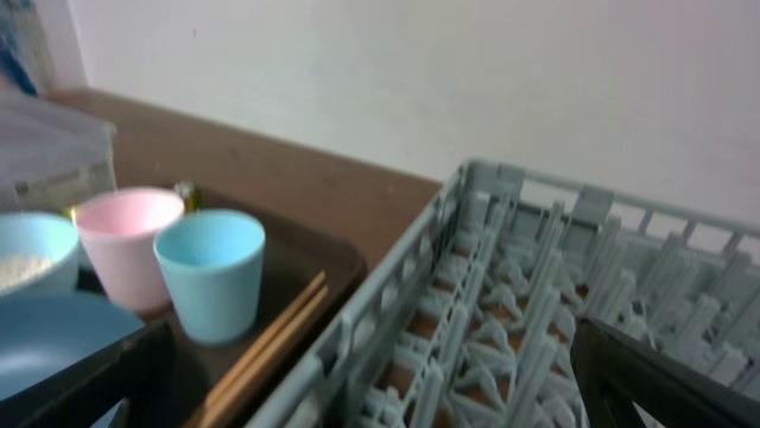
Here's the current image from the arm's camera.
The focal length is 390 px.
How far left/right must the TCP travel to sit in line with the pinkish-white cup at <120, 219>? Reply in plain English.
The lateral move that lines the hand up with the pinkish-white cup at <120, 219> is 21.6 centimeters left.
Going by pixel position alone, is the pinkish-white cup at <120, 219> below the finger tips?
No.
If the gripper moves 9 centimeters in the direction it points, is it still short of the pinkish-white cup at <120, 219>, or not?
Yes.
